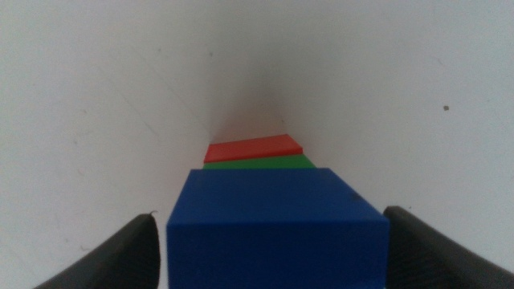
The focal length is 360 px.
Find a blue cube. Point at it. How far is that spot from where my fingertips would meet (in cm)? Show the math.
Where the fingertips would meet: at (268, 239), depth ≈ 11.9 cm
Blue cube: at (271, 228), depth ≈ 9.8 cm
Ahead = object depth - fingertip depth = 9.8 - 11.9 = -2.1 cm
Right of the fingertips ≈ 0.0 cm
Down from the fingertips ≈ -0.9 cm
Straight-line distance = √(ahead² + right² + down²) = √((-2.1)² + 0.0² + (-0.9)²) = 2.3 cm
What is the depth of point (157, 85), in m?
0.22
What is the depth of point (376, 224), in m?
0.10
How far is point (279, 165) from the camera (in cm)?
19.4
